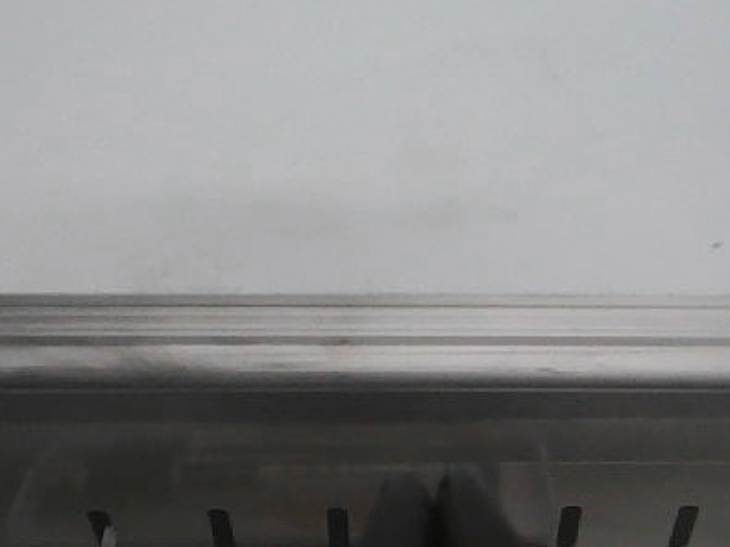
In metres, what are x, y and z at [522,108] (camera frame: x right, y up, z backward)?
(0.035, 0.037, -0.202)

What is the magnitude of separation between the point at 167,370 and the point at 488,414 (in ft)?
0.23

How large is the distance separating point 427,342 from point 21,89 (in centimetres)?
10.6

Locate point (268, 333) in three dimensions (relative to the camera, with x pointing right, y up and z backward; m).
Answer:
(-0.021, -0.013, -0.198)

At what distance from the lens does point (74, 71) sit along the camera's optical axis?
210mm

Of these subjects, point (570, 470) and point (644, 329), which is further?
point (570, 470)

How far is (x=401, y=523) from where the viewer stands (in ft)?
0.32

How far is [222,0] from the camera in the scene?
20.9cm

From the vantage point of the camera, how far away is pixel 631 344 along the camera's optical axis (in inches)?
7.45

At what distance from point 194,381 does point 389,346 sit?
4.2cm

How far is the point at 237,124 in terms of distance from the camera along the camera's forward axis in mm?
206

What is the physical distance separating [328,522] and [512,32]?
0.18 meters

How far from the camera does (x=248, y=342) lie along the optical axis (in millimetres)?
197

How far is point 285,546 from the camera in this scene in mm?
324

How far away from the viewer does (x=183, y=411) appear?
0.682 feet

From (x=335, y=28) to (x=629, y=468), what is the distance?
0.16 m

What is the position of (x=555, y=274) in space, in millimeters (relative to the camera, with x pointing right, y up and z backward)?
(42, 0, -196)

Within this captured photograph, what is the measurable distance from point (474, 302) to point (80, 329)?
0.09m

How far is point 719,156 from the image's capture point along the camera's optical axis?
0.20 meters
